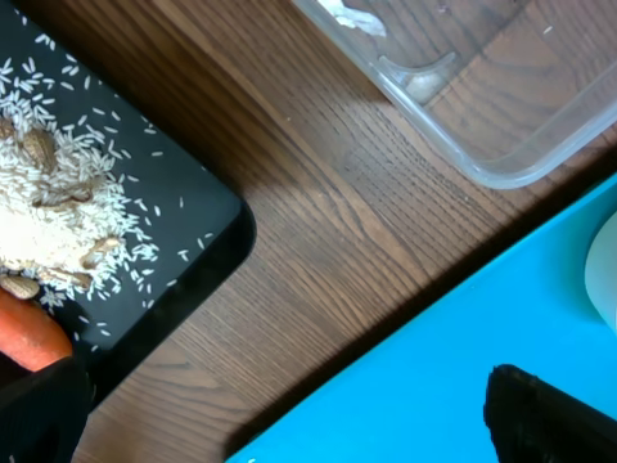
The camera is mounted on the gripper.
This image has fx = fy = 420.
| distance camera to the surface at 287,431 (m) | 0.312 |
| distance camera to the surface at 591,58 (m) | 0.224 |
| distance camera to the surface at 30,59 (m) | 0.199 |
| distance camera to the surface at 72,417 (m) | 0.086 |
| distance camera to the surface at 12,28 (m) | 0.193 |
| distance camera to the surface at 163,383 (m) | 0.290 |
